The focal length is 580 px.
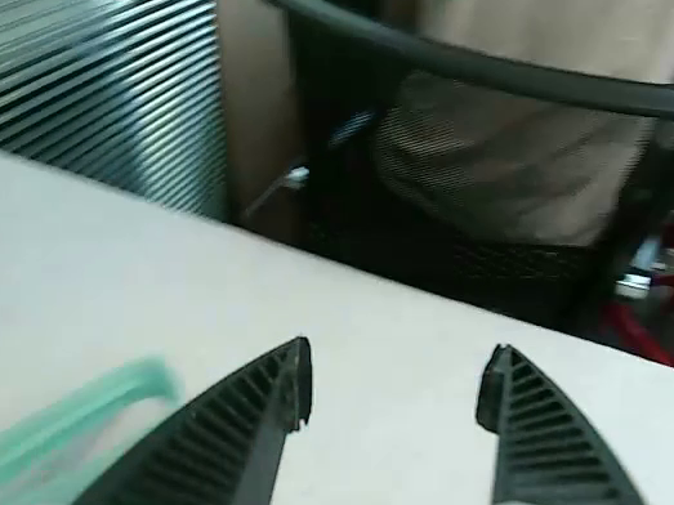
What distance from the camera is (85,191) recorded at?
63.7 cm

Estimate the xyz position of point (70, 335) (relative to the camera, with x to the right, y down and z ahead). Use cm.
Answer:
(-21.9, 6.8, 48.0)

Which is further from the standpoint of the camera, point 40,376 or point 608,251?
point 608,251

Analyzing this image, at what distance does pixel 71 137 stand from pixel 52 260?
1.599 ft

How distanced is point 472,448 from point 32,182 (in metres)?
0.531

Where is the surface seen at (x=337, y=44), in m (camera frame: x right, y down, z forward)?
(0.000, -0.217, 0.612)

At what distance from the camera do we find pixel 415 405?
449 millimetres

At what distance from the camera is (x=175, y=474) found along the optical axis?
88 millimetres

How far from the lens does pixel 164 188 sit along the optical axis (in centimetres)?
118.0

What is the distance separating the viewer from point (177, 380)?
0.451 meters

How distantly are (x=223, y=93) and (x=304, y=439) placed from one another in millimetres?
917

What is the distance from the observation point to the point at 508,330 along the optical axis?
517mm

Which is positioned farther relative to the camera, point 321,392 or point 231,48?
point 231,48

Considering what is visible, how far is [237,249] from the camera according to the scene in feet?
1.888

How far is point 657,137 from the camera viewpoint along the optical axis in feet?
1.769

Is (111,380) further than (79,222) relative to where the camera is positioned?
No

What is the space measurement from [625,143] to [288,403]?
0.570 m

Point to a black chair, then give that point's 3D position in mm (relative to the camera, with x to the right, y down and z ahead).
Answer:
(498, 83), at (140, -147, 509)
